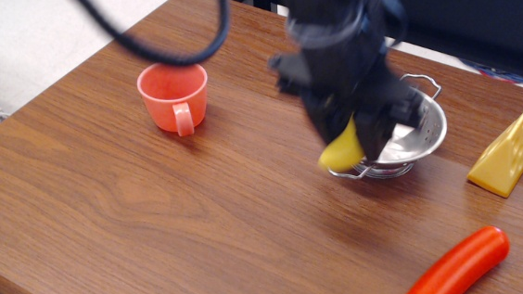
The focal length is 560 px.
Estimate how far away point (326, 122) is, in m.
0.364
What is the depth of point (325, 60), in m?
0.305
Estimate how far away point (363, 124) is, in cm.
33.1
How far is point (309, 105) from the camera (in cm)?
34.8
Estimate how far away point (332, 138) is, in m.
0.378
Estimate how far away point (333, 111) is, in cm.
37.0
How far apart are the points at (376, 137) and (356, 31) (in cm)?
7.3
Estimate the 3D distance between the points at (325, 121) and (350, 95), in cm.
4.4
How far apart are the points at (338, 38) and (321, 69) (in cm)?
3.1
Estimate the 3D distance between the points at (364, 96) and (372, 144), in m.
0.037
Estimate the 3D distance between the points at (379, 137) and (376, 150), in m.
0.013
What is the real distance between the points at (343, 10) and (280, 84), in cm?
9.5
